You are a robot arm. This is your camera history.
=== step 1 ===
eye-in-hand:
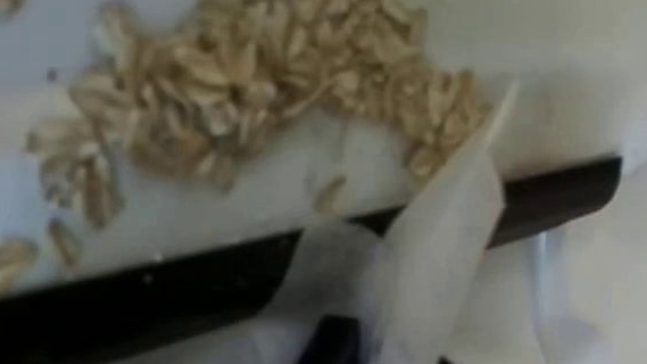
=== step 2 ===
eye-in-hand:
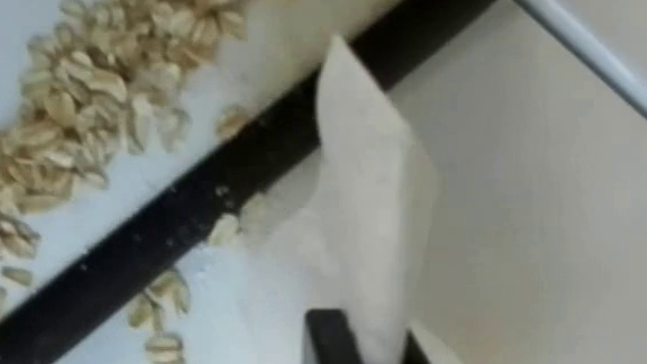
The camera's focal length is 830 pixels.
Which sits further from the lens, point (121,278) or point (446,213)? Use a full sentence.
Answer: Of point (446,213) and point (121,278), the more distant from the viewpoint is point (446,213).
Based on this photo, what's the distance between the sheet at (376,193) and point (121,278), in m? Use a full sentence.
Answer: A straight line from the sheet at (376,193) to point (121,278) would be 0.069 metres long.
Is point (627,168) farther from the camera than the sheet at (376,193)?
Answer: yep
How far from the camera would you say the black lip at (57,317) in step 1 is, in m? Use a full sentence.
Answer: The black lip at (57,317) in step 1 has a depth from the camera of 0.123 metres.
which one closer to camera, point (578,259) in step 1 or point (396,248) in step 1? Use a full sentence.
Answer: Between point (578,259) in step 1 and point (396,248) in step 1, the lens is nearest to point (396,248) in step 1.
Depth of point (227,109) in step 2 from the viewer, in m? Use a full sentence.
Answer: Point (227,109) in step 2 is at a depth of 0.207 metres.
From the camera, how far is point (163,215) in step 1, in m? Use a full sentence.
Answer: The estimated depth of point (163,215) in step 1 from the camera is 0.140 metres.
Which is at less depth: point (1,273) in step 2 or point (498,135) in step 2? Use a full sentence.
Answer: Comparing how far point (1,273) in step 2 and point (498,135) in step 2 are from the camera, the nearer is point (1,273) in step 2.
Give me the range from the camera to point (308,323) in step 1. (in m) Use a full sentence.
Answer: The distance from the camera to point (308,323) in step 1 is 0.165 metres.
